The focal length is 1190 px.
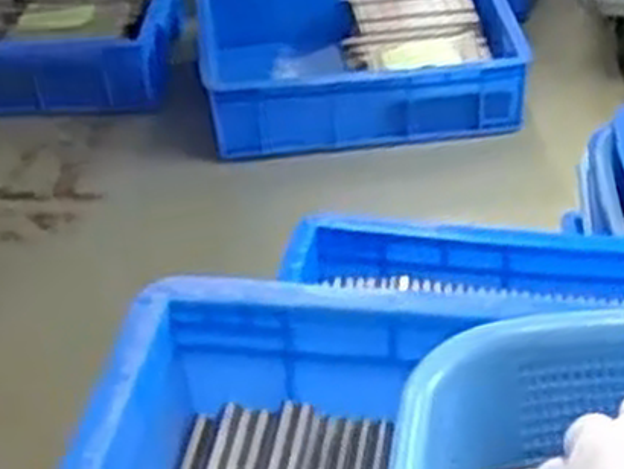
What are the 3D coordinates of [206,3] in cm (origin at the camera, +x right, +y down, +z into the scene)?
(-14.1, -31.0, 164.8)

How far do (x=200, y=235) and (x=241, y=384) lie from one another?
3.279 feet

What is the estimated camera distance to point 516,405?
1.623 ft

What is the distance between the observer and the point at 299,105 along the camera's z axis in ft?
4.817

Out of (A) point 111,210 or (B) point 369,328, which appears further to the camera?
(A) point 111,210

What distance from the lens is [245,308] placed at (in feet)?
1.688

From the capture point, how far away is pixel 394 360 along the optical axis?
51.6 cm

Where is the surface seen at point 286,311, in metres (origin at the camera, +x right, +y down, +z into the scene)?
(-0.011, 0.033, 0.516)

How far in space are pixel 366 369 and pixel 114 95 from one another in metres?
1.129

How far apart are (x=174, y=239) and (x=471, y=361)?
41.88 inches

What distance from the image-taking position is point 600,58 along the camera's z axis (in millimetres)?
1607

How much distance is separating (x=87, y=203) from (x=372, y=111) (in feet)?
1.193

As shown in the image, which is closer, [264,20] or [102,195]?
[102,195]

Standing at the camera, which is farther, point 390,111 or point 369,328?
point 390,111

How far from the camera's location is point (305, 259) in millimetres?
870

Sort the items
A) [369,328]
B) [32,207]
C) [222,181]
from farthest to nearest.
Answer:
1. [222,181]
2. [32,207]
3. [369,328]

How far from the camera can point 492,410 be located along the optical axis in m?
0.490

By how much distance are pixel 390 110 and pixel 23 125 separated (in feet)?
1.705

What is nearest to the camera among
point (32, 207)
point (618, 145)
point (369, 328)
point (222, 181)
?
point (369, 328)

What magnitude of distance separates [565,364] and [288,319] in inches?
4.76

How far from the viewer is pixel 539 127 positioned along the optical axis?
5.116ft

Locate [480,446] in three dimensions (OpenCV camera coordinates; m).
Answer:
(0.071, 0.090, 0.496)

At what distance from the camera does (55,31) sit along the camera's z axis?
1.613m
